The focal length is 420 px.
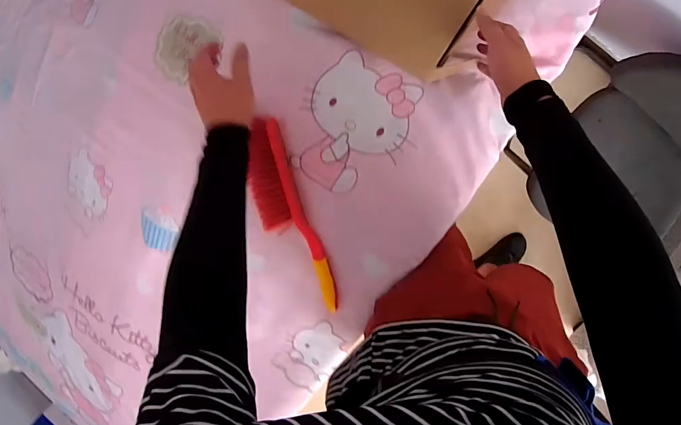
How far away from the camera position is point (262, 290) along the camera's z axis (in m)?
0.782

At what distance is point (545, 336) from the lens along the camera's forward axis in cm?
55.4

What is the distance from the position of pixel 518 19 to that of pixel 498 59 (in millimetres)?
183

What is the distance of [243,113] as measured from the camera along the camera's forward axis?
494 mm

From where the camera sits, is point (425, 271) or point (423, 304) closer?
point (423, 304)

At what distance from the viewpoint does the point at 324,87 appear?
61.9cm

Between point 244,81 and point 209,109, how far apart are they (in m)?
0.058

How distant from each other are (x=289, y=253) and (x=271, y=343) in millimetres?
211

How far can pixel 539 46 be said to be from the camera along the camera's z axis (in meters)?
0.525

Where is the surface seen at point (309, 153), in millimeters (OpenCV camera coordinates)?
(-50, -93, 662)

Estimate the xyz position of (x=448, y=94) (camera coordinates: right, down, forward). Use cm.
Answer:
(15.7, -17.2, 57.9)

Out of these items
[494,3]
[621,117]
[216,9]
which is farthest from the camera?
[621,117]

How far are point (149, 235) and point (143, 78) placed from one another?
301mm

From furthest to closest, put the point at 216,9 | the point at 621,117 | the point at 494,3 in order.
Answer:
the point at 621,117 > the point at 216,9 > the point at 494,3

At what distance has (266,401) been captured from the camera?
868 mm

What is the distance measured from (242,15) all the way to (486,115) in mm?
412

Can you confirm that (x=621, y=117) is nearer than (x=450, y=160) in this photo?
No

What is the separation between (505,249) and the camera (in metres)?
1.273

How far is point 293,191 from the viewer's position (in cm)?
68.1

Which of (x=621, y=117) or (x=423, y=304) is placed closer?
(x=423, y=304)

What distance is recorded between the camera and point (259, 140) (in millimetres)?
640

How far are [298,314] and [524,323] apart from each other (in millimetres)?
406

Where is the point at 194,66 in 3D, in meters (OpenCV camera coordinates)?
(-0.196, -0.185, 0.499)
